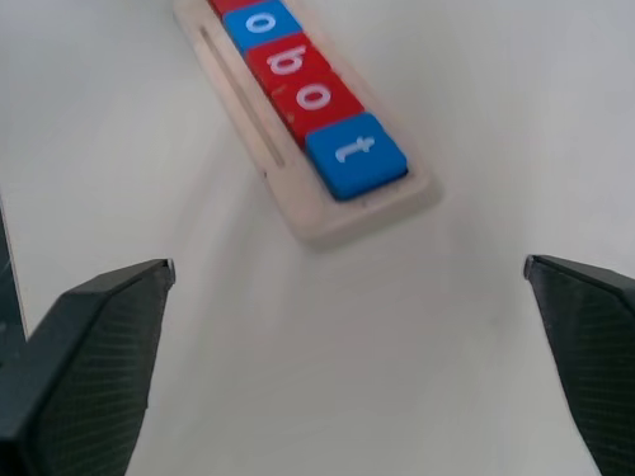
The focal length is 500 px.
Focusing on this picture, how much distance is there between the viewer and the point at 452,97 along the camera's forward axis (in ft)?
0.731

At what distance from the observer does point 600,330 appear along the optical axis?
0.252ft

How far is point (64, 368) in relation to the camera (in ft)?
0.202

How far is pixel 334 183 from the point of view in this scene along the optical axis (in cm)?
19.3

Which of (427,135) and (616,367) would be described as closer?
(616,367)

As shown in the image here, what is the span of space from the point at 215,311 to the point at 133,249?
46 mm

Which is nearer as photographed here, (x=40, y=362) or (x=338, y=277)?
(x=40, y=362)

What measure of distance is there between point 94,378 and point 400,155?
0.503 feet

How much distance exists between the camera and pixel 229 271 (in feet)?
0.647

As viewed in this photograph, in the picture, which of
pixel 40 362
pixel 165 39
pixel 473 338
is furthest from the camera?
pixel 165 39

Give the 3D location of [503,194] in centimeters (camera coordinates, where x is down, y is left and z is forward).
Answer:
(-1.7, -7.3, 19.7)

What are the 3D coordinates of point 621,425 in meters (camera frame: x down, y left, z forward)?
(0.027, -0.044, 0.071)

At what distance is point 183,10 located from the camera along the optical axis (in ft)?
0.897

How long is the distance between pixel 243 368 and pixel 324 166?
3.19 inches

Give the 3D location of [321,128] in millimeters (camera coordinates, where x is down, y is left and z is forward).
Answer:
(-45, -2, 205)

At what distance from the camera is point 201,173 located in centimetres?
21.9

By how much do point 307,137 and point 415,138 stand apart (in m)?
0.045

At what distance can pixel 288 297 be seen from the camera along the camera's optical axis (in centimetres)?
18.8

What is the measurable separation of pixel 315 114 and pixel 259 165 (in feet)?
0.103

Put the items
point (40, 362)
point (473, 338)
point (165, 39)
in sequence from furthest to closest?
point (165, 39) → point (473, 338) → point (40, 362)

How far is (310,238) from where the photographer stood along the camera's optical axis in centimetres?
19.5

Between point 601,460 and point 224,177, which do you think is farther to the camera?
point 224,177
